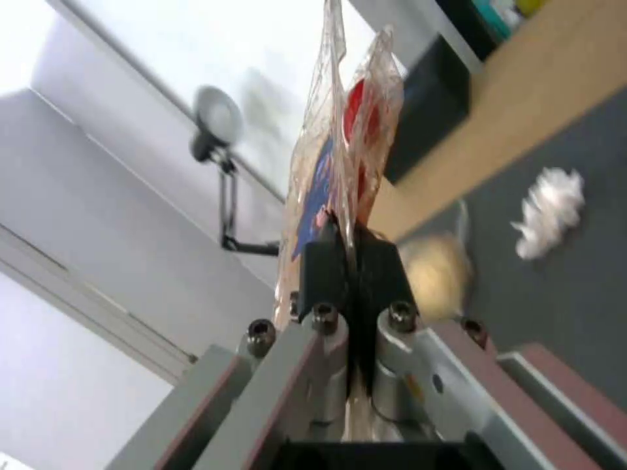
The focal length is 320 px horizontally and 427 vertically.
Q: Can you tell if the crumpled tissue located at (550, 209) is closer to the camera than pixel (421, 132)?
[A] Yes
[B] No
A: A
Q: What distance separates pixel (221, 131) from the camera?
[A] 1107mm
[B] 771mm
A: B
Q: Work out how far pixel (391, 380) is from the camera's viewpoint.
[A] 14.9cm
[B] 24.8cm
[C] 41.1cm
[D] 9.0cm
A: D
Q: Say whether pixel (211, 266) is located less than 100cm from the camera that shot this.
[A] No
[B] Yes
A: A
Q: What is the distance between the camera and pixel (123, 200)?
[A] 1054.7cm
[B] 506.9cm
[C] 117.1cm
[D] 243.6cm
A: C
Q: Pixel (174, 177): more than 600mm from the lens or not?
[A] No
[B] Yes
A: B
